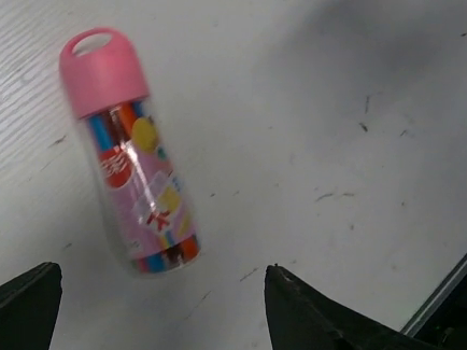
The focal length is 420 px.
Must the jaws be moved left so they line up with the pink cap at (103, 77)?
Yes.
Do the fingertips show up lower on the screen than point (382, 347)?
No.
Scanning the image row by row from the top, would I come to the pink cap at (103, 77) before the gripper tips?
Yes.
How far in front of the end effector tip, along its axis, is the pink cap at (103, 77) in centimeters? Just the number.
11
